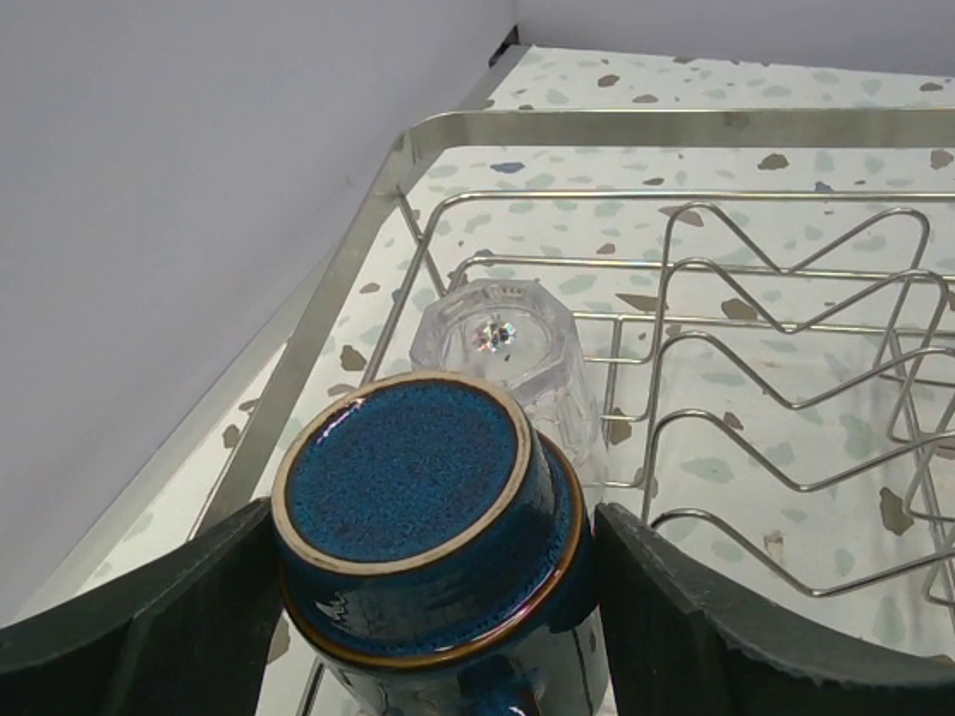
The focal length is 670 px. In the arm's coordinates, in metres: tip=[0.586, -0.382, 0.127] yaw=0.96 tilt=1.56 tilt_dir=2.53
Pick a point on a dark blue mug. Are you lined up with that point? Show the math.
Dark blue mug: at (430, 515)
Where the gripper would land if lowered vertically: (441, 521)
Gap right in the image ~ 0.007 m
Gap up in the image ~ -0.022 m
Image right, in the arm's axes = (cos(yaw), sin(yaw)) = (cos(0.96), sin(0.96)) = (0.574, 0.819)
Image up, in the arm's axes = (-sin(yaw), cos(yaw)) = (-0.819, 0.574)
Move = gap right * image right + gap up * image up = 0.007 * (0.574, 0.819) + (-0.022) * (-0.819, 0.574) = (0.022, -0.007) m
New position = tip + move = (0.586, -0.382) + (0.022, -0.007) = (0.608, -0.389) m
Distance to move = sqrt(0.022**2 + (-0.007)**2) = 0.023 m
Lined up (within 0.02 m)? 0.023 >= 0.02, so no
